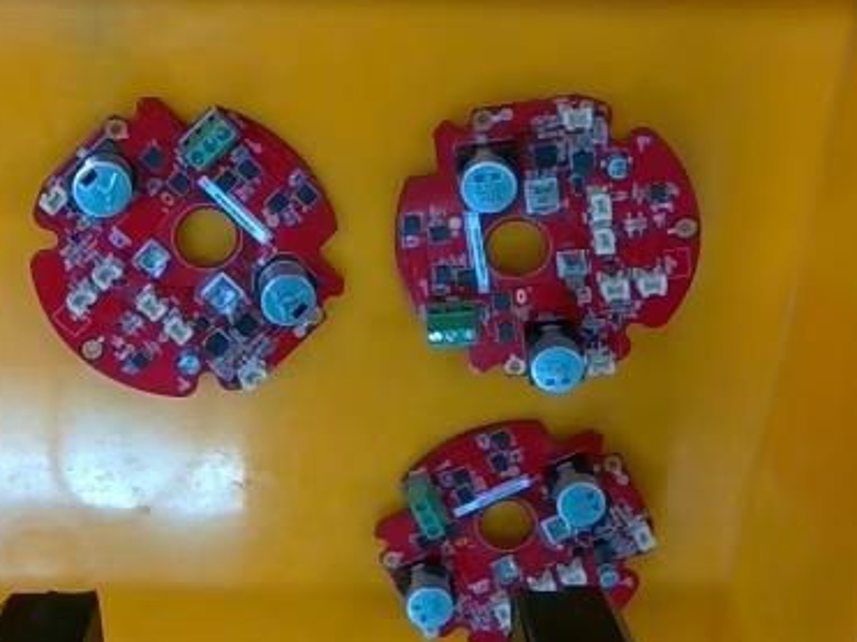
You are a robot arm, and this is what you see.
Ignore everything else; how wide is the round red circuit board located at <617, 236>? Measure in inches. Answer in JSON.
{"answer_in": 3.4}
What depth would a depth sensor at the camera report for the round red circuit board located at <617, 236>? Measure in inches. Answer in JSON.
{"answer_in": 10.7}
